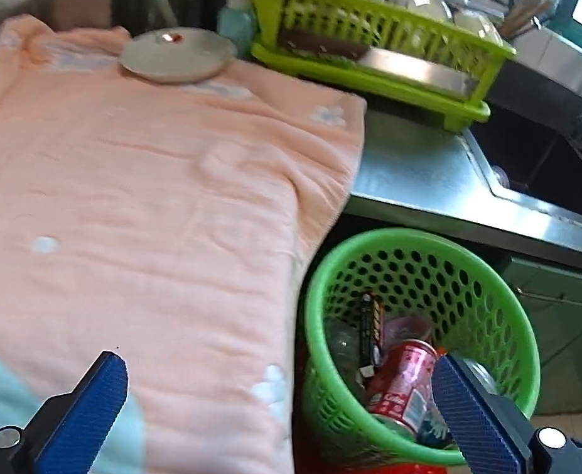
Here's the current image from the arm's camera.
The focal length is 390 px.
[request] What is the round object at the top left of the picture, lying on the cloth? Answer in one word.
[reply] Plate
[request] How much distance lies between the plate at <176, 55> and the green perforated basket at <421, 244>, point to point (cm)?
[reply] Close to 46.4 centimetres.
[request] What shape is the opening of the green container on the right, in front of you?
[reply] Its opening is round.
[request] Depth of the lime dish rack at <371, 30> from the viewer (cm)?
[reply] It's roughly 48.5 centimetres from the lens.
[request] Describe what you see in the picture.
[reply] A table covered with a peach cloth stands beside a green perforated basket holding a red can and other discarded items, with a lime green rack on a metal surface behind them and your gripper's fingers at the bottom edge.
[request] Is it the case that the peach towel at <101, 193> is closer to the camera than the green perforated basket at <421, 244>? Return a boolean.
[reply] True
[request] Am I right that the red can at <405, 376> is closer to the camera than the plate at <176, 55>, or not? Return a boolean.
[reply] True
